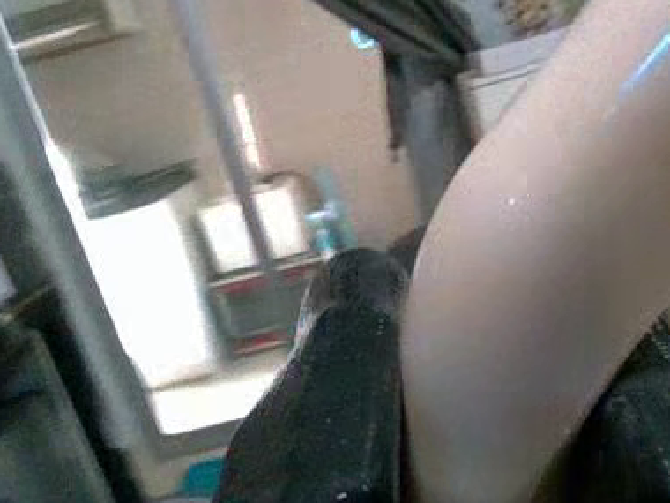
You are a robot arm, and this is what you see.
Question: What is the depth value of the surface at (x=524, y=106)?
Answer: 6.0 centimetres

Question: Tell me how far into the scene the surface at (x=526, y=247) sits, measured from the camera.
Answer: 5.7 centimetres

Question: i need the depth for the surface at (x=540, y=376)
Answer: 5.9 centimetres

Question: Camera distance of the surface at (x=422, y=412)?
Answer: 6.4 centimetres

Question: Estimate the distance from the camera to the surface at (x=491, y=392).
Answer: 6.1 centimetres

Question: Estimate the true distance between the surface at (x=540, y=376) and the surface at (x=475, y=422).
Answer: 0.7 centimetres

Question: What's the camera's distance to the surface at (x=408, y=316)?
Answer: 6.6 centimetres

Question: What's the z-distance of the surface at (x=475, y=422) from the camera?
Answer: 6.2 centimetres

